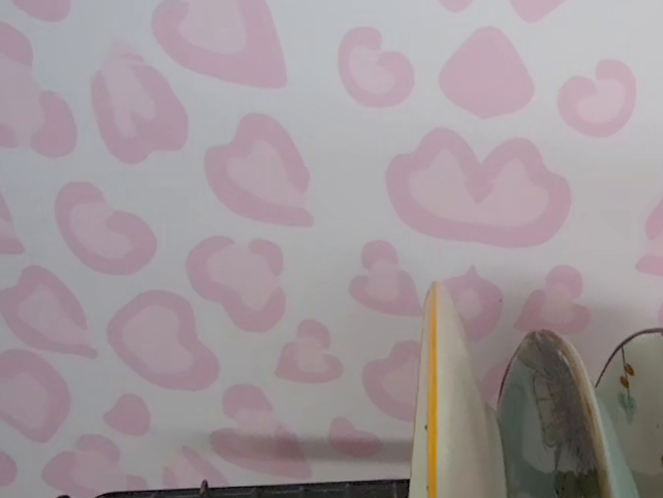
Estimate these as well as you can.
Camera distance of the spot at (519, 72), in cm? 32.4 centimetres.
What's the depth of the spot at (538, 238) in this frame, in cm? 35.9 centimetres.
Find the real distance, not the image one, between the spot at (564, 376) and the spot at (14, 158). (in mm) 352 millimetres.
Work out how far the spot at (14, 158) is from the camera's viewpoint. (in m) 0.445 metres.
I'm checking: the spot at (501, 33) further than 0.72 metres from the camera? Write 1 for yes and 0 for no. 0
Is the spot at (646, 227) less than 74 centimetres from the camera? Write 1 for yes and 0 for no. 1
